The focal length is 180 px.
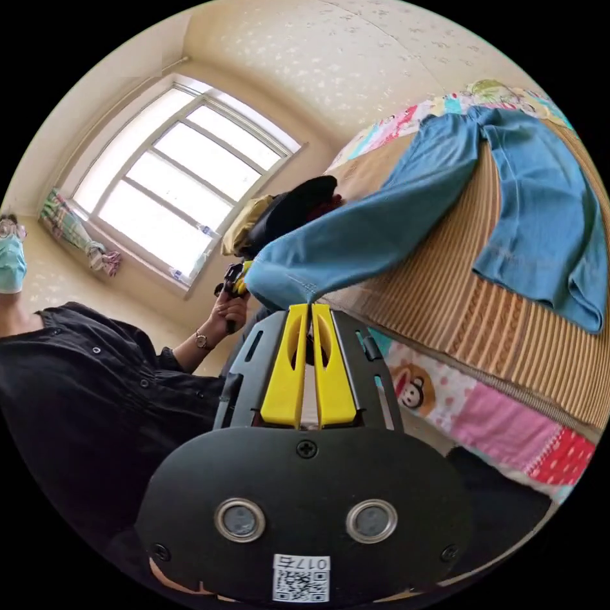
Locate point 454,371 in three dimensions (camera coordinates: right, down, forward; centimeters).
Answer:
(16.4, 7.1, 14.9)

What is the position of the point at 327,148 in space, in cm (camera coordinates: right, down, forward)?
(24.4, -171.6, 155.3)

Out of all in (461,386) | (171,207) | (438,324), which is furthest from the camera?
(171,207)

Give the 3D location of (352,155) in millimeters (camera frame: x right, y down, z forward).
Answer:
(305, -982, 928)

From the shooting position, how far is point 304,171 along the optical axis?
155.6 cm

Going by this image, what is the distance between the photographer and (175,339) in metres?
1.31

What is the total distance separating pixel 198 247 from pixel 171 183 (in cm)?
76.7

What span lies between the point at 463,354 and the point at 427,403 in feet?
0.24

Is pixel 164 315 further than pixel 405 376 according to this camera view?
Yes

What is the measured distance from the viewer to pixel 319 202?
603 mm

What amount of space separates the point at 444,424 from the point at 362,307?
0.720 ft

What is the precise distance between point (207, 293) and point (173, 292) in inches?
13.14

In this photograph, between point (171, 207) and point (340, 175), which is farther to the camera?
point (171, 207)

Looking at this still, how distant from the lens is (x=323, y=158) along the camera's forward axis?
1.58 metres

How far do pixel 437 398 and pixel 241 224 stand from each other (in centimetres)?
89.3

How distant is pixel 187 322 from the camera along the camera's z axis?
1.53 meters

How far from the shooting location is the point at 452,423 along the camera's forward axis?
0.442ft

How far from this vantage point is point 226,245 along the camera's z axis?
0.84 meters

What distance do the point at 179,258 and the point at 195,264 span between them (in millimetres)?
176

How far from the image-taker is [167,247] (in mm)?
1422

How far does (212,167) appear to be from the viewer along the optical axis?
1397mm

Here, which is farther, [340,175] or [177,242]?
[177,242]

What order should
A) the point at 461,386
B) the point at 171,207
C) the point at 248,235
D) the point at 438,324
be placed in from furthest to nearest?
the point at 171,207
the point at 248,235
the point at 438,324
the point at 461,386
